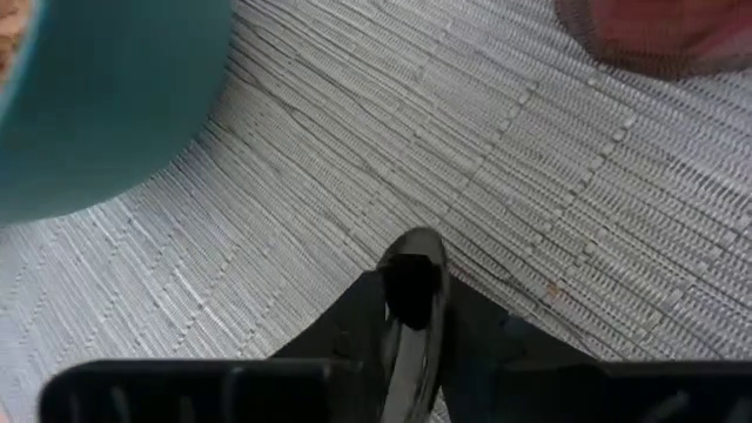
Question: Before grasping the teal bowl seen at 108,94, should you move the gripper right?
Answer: No

